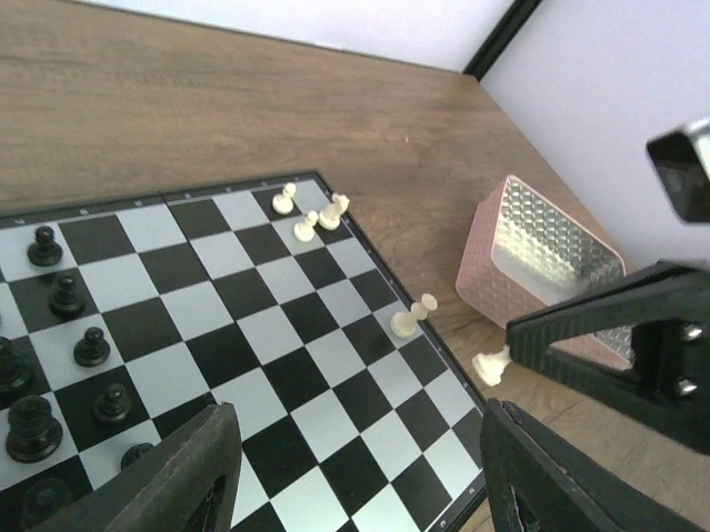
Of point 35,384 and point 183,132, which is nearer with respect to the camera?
point 35,384

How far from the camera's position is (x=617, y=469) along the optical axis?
366mm

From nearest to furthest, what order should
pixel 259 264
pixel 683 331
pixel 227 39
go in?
pixel 683 331 < pixel 259 264 < pixel 227 39

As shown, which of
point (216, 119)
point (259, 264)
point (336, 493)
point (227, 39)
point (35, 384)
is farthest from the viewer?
point (227, 39)

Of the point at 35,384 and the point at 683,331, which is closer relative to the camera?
the point at 683,331

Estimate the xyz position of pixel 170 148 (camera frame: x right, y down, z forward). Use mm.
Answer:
(-145, -93, 343)

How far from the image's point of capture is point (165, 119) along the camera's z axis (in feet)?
1.179

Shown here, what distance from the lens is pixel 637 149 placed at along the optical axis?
654mm

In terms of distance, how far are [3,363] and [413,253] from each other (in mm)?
308

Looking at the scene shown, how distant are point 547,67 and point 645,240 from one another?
33.1 cm

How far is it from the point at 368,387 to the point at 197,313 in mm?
115

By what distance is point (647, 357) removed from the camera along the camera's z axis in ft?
0.621

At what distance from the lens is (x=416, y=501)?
24.9 cm

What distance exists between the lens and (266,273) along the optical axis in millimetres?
294

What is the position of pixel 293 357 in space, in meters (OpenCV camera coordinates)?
(-0.037, 0.056, 0.266)

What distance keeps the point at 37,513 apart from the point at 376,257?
25.7 centimetres

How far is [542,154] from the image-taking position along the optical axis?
0.762 meters

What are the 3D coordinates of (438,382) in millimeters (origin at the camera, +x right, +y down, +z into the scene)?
(59, 83, 308)

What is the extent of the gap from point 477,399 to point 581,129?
582 millimetres

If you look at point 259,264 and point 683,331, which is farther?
point 259,264

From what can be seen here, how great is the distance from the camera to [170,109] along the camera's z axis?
36.9 centimetres

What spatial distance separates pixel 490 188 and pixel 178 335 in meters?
0.441

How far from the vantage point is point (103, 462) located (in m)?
0.191
